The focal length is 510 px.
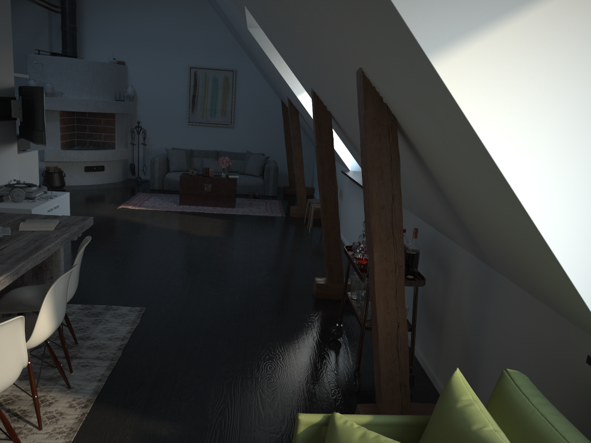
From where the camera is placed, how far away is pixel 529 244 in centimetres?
176

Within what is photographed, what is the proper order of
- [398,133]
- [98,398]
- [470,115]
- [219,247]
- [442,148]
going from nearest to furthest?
[470,115], [442,148], [398,133], [98,398], [219,247]

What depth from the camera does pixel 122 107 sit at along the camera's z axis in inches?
396

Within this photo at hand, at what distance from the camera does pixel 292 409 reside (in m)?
2.92

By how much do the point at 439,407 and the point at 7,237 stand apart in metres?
2.70

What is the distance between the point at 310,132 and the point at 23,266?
21.6 ft

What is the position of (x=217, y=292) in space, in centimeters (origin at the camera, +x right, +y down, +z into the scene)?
(-71, 64, 466)

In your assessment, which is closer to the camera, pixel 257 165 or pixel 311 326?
pixel 311 326

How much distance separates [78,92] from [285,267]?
6199 millimetres

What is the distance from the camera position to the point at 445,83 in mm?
1465

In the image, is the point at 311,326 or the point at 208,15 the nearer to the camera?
the point at 311,326

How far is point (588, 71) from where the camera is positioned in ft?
4.88

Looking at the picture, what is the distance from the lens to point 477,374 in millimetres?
2718

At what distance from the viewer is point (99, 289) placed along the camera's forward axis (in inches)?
178

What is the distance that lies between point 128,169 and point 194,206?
3223 millimetres

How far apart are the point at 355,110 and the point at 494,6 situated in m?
1.72

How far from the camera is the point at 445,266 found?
323 centimetres

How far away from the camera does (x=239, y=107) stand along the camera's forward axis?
1078 cm

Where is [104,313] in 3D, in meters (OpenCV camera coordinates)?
(-1.50, 0.72, 4.01)

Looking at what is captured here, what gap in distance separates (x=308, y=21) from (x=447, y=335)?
2.00m

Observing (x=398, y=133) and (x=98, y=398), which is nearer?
(x=398, y=133)

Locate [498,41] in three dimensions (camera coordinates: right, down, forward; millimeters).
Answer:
(577, -510, 1451)

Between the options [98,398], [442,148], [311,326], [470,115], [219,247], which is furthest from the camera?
[219,247]
